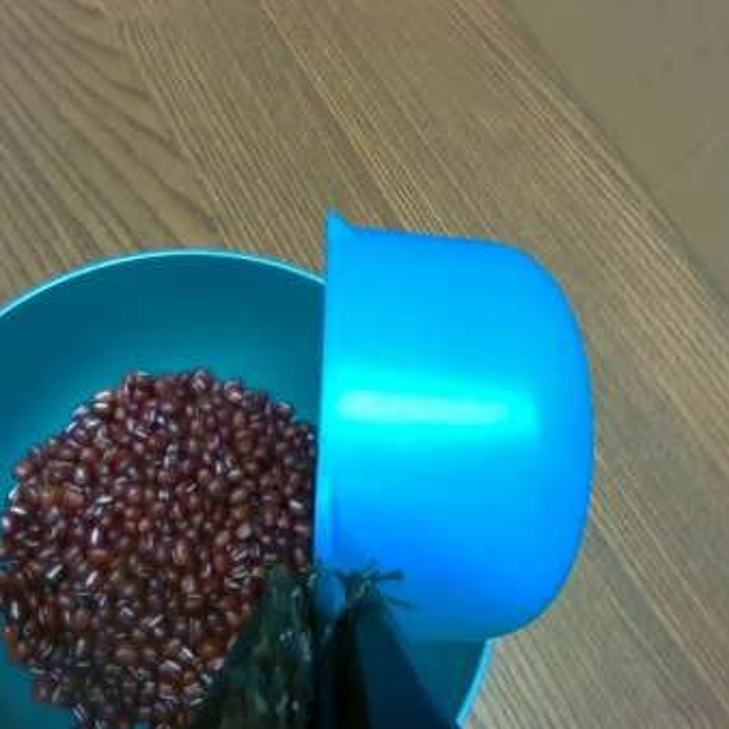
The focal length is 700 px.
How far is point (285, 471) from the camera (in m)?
0.245
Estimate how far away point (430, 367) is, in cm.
10.7
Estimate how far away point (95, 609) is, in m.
0.215
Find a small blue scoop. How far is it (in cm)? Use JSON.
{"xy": [458, 406], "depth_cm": 10.6}
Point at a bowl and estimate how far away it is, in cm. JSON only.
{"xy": [160, 311], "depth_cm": 23.3}
